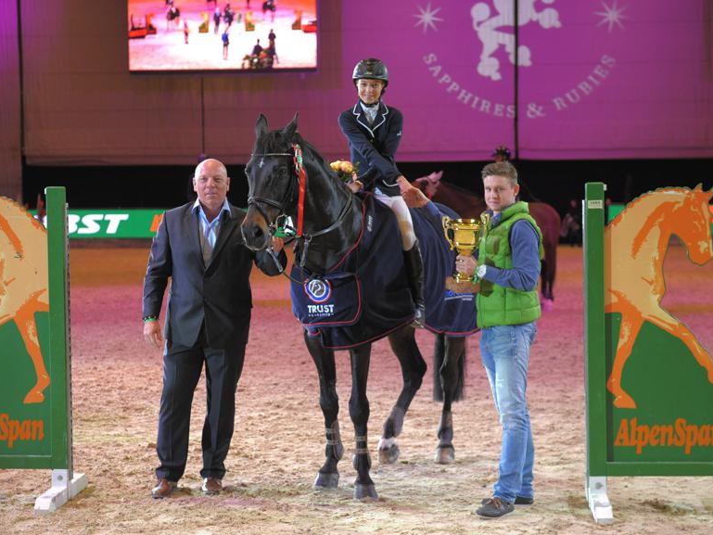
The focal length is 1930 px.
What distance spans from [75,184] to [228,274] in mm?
33237

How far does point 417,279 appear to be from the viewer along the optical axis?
34.2ft

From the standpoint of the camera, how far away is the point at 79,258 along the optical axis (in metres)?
38.2

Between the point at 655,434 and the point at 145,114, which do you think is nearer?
the point at 655,434

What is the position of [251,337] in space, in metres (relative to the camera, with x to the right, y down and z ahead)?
(-1.07, 0.71, 19.58)

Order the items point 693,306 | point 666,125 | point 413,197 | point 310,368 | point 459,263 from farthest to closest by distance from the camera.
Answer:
point 666,125 → point 693,306 → point 310,368 → point 413,197 → point 459,263

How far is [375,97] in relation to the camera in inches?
416

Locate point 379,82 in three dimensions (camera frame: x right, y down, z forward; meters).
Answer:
(0.13, -1.01, 10.53)

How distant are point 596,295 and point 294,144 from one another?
1572 millimetres

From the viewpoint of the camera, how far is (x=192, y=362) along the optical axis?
9.55 meters

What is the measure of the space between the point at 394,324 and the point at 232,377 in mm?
933

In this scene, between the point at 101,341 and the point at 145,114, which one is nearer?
the point at 101,341

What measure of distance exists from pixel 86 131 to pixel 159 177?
2213 mm

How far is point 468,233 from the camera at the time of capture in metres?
8.38

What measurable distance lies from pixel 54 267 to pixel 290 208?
1.16m

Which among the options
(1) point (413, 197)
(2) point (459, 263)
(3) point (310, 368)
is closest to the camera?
(2) point (459, 263)

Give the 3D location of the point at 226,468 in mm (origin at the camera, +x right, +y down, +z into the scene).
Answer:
(-696, 1078, 10319)

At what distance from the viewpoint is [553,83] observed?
38790mm

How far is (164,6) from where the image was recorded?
39.5m

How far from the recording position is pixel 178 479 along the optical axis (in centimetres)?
952

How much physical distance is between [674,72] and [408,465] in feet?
96.4

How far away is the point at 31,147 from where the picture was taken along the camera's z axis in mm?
40735

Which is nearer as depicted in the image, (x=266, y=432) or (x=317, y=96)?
(x=266, y=432)
